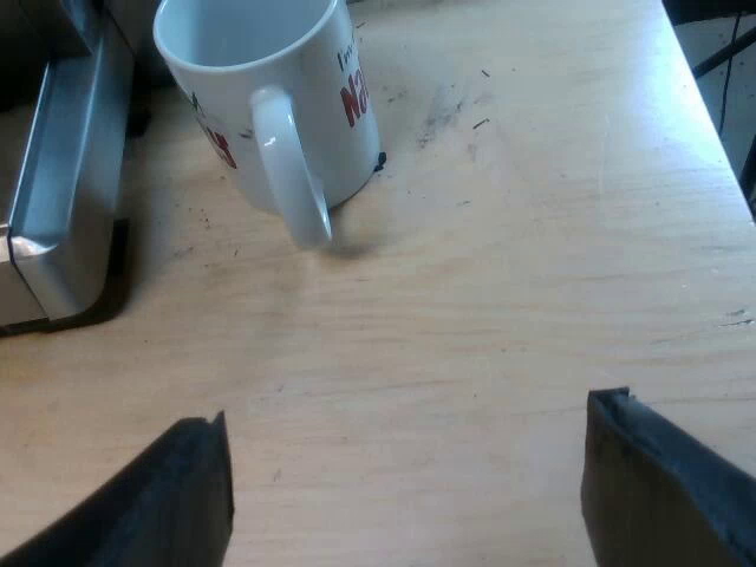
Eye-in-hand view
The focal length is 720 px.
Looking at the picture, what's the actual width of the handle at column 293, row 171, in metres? about 0.017 metres
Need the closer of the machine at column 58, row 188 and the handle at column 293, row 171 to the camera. the handle
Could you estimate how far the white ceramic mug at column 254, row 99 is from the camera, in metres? about 0.295 metres
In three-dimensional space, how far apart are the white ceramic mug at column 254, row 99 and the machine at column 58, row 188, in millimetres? about 106 millimetres
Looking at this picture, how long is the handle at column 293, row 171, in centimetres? about 6.8 centimetres
